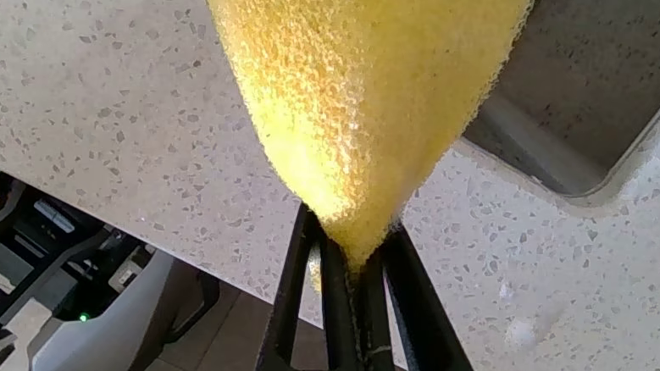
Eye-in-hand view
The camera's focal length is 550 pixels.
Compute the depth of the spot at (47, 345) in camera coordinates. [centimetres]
96.8 centimetres
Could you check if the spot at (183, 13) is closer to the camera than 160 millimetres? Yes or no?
no
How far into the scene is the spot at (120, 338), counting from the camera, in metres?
0.968 metres
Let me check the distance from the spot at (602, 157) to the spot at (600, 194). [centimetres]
2.3 centimetres
